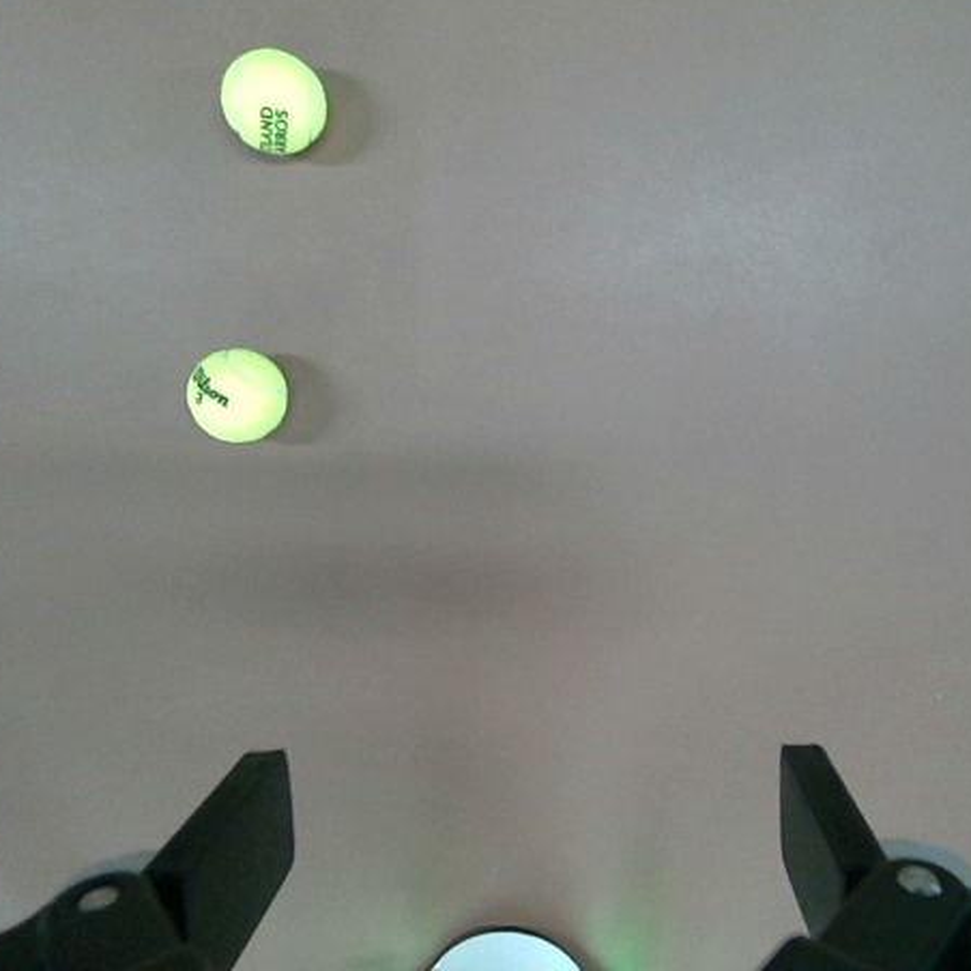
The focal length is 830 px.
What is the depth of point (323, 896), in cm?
70.3
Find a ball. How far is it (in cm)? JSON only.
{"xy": [273, 99], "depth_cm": 54.3}
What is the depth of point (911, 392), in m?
0.636
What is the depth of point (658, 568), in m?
0.658
